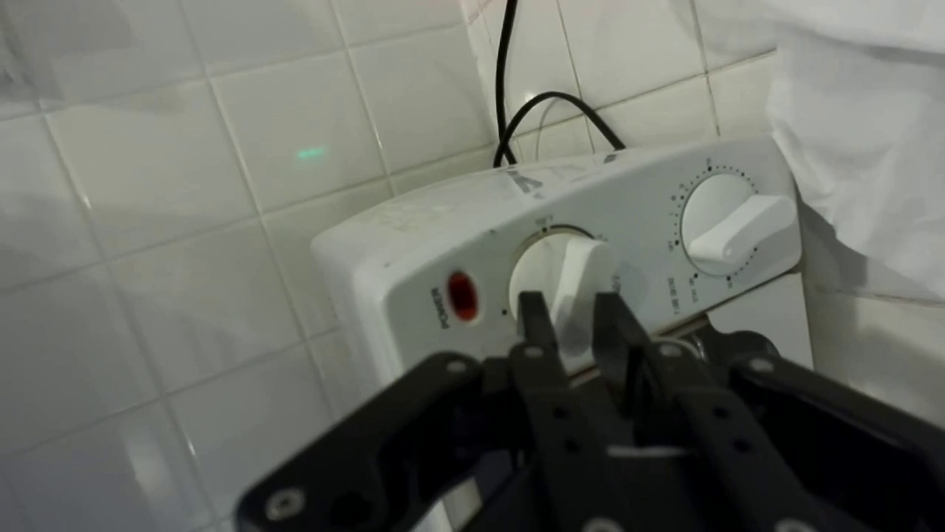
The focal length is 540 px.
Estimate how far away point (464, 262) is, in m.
0.175
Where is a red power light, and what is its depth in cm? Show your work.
Pixel: (463, 295)
Opposite edges: (458, 271), (467, 321)
Size in the image = √((467 − 458)² + (321 − 271)²) = 51 px
Physical size ≈ 1.7 cm
Distance = focal length × physical size / size in the image = 540 × 1.7 / 51 = 18.0 cm
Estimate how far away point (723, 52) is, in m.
0.269
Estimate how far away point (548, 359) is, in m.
0.124
